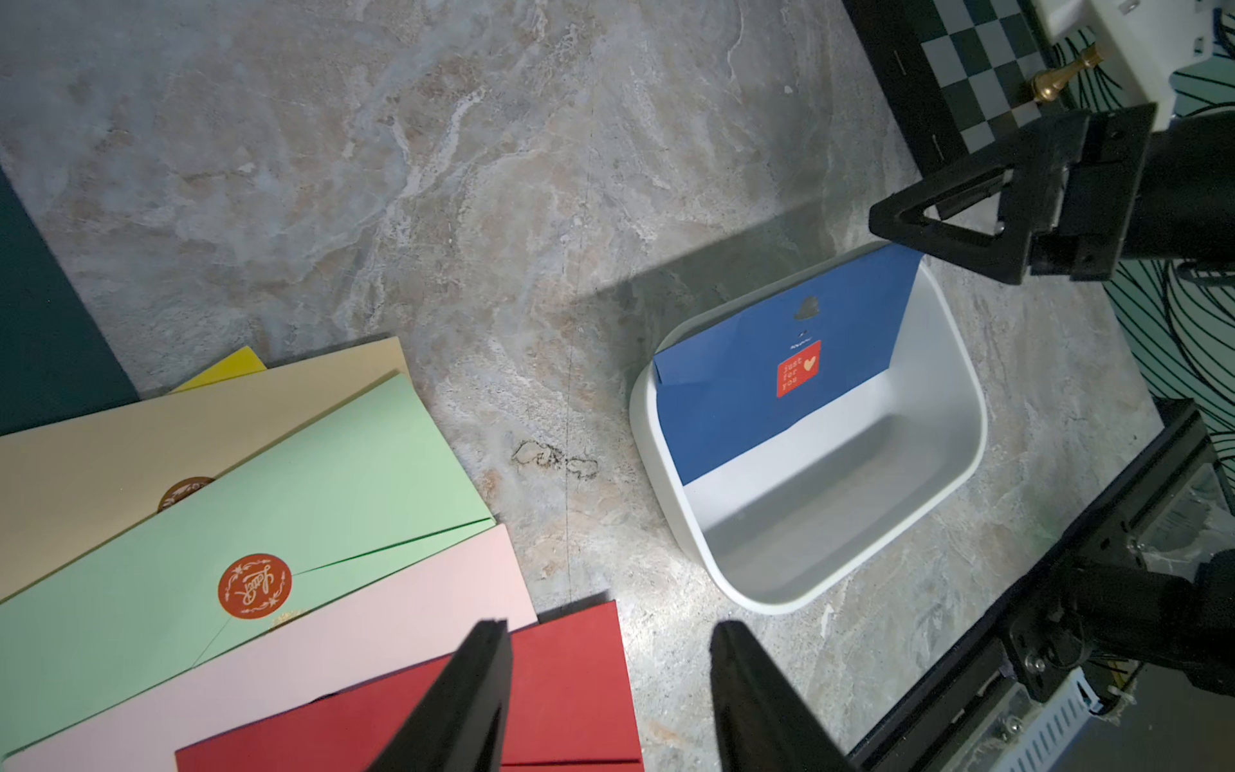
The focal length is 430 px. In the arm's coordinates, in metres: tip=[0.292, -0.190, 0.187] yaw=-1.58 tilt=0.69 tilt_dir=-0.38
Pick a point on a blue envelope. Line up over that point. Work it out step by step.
Blue envelope: at (769, 387)
Going straight down, the gripper lands at: (526, 531)
Offset right in the image: about 0.145 m
Offset up in the image: about 0.082 m
Image right, in the arm's axes = (cos(yaw), sin(yaw)) = (cos(-1.58), sin(-1.58)) = (-0.009, -1.000)
Image up, in the arm's axes = (-sin(yaw), cos(yaw)) = (1.000, -0.009)
Move = offset right * image right + offset up * image up = 0.145 * (-0.009, -1.000) + 0.082 * (1.000, -0.009) = (0.081, -0.146) m
Target = tip + move = (0.292, -0.190) + (0.081, -0.146) = (0.373, -0.336) m
Distance to move = sqrt(0.081^2 + (-0.146)^2) = 0.167 m
Lined up before the move (within 0.02 m)? 0.167 >= 0.02, so no
